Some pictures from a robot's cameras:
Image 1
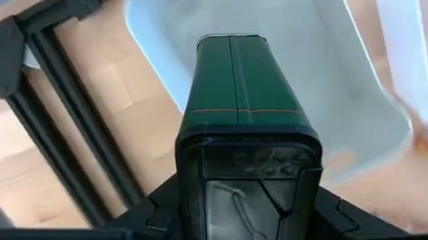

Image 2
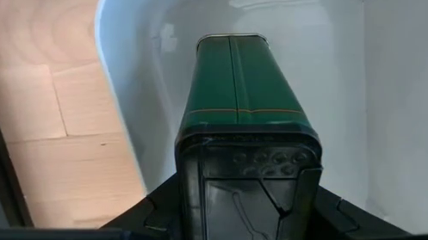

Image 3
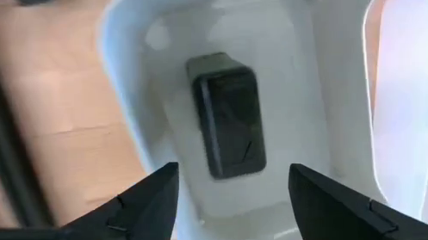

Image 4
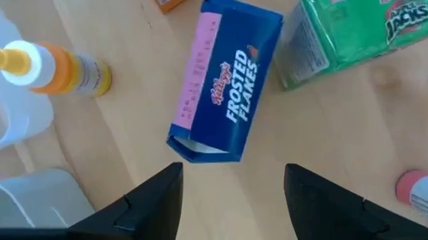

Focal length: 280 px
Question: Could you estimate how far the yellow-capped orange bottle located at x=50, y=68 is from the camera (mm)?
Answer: 171mm.

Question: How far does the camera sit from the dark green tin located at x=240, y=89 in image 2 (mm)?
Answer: 77mm.

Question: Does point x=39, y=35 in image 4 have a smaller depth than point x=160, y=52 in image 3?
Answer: No.

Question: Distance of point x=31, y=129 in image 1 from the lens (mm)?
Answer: 285mm.

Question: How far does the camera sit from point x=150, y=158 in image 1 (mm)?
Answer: 310mm.

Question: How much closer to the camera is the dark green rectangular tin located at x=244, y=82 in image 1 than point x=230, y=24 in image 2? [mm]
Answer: 81mm.

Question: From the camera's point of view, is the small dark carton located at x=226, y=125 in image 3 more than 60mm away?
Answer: Yes.

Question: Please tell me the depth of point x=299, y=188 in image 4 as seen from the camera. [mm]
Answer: 92mm.

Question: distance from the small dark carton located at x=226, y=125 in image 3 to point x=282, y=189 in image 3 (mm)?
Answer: 138mm.

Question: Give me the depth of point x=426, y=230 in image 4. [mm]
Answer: 61mm.

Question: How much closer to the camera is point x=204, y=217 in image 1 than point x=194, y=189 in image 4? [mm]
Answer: 196mm.

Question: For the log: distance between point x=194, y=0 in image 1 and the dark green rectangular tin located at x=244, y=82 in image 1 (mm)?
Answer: 196mm.

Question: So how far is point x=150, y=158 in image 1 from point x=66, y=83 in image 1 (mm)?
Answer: 115mm.

